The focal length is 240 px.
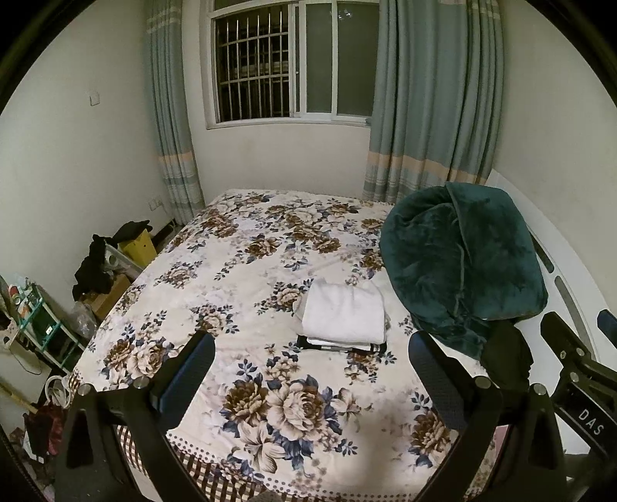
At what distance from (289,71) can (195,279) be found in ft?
5.070

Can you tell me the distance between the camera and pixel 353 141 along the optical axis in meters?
1.472

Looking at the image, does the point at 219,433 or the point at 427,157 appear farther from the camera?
the point at 427,157

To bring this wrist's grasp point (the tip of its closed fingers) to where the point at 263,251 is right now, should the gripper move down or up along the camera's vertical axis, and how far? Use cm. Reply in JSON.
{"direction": "up", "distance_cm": 9.7}

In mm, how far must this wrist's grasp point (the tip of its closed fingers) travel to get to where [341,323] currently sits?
552

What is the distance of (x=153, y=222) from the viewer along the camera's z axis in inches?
75.76

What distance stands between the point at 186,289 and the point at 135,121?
174.7cm

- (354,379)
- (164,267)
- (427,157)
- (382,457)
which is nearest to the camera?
(382,457)

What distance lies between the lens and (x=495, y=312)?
26.76 inches

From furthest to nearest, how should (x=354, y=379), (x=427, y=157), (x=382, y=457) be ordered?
(x=427, y=157), (x=354, y=379), (x=382, y=457)

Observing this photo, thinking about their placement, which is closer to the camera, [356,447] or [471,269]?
[356,447]

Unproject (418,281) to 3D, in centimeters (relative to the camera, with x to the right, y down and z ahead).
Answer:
(40.6, 6.5, 82.4)

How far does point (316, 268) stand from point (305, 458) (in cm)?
73.6

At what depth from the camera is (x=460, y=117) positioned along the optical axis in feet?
3.428

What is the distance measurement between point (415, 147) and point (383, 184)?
352 mm

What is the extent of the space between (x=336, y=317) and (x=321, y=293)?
0.299ft

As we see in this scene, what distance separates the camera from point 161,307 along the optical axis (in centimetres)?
83.6

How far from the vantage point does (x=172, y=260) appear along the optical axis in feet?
3.506

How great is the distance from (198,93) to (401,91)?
5.169 ft

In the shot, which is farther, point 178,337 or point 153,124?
point 153,124

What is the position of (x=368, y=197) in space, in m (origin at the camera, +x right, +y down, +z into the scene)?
(0.408, -0.471, 1.588)

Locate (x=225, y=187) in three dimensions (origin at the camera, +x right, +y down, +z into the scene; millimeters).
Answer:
(-780, -703, 2009)

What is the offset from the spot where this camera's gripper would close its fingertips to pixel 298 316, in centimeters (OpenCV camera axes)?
(-3.5, 12.4, 57.8)

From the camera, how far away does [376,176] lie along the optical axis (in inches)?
57.76

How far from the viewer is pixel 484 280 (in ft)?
2.370

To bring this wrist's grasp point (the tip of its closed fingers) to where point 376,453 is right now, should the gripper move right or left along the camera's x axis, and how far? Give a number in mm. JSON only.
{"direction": "right", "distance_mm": 183}

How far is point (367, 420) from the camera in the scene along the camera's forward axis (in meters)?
0.557
